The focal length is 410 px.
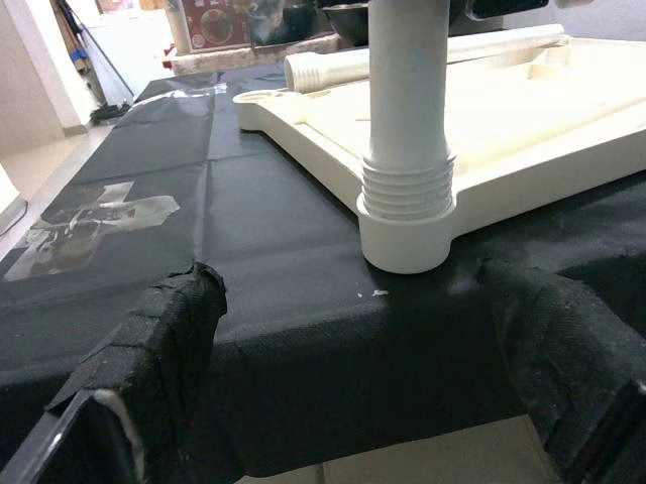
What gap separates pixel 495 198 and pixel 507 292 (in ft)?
0.509

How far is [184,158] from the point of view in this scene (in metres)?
0.422

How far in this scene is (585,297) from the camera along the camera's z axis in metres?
0.073

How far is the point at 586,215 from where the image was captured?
24.2 cm

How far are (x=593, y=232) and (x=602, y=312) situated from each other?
0.613 feet

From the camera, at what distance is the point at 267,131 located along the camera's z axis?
0.452 metres

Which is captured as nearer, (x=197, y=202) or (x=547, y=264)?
(x=547, y=264)

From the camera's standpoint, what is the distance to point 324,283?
221 mm

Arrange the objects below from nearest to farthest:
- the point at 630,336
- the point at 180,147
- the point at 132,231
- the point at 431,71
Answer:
the point at 630,336 < the point at 431,71 < the point at 132,231 < the point at 180,147

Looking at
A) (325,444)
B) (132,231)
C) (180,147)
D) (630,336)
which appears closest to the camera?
(630,336)

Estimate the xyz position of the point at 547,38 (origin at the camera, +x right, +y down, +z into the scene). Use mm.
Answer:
(288, -265, 525)

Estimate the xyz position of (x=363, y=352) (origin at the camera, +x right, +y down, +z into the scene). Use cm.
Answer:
(1.8, 5.2, 19.0)

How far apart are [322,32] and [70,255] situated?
1.172m

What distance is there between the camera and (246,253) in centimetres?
25.6

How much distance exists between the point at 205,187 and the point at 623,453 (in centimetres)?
33.8

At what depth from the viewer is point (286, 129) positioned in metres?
0.391

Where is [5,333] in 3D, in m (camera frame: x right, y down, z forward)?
(-0.167, 0.047, 0.211)

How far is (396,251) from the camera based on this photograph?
20.9 cm

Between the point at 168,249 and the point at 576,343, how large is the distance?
249 millimetres

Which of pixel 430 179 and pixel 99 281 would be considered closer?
pixel 430 179

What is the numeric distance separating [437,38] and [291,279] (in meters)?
0.137

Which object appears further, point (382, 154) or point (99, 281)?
point (99, 281)

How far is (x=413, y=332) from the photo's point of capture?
0.628 feet
